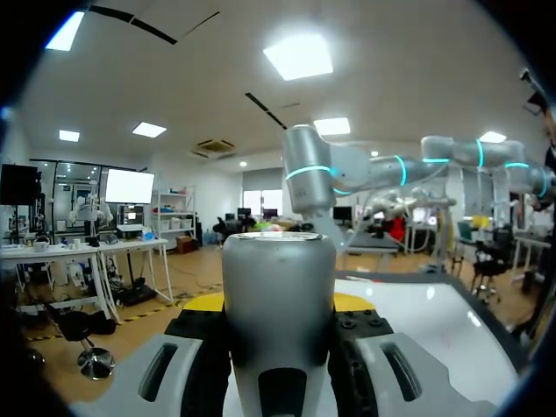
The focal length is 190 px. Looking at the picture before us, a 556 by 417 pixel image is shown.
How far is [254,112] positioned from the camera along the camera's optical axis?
2723mm

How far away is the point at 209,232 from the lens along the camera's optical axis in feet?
17.054

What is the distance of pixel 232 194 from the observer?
5952mm

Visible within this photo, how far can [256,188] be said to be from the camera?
5.725 meters

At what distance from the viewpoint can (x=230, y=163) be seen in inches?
207.76

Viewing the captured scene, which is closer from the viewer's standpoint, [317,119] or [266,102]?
[266,102]

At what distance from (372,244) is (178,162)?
491.3cm

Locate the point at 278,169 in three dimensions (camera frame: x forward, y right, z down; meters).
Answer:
(5.529, 0.011, -1.178)

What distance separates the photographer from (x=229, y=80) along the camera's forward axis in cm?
186.2

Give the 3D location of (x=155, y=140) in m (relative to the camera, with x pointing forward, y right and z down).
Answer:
(3.306, -2.740, -1.540)

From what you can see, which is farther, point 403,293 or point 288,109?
point 288,109

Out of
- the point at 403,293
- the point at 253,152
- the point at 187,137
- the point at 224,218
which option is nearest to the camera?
the point at 403,293

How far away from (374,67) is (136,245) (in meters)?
3.058

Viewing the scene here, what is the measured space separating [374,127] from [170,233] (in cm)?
516.1

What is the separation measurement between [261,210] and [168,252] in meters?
2.977

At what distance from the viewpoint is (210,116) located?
106.37 inches

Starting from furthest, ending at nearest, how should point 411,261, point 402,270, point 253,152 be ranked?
point 253,152 → point 411,261 → point 402,270

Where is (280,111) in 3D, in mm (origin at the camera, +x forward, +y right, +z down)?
(2715, 28, -1567)

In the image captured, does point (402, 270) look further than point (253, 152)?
No

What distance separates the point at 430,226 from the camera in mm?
3147

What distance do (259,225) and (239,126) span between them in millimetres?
1988

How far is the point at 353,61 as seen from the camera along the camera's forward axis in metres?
1.438

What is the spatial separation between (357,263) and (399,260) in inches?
38.59
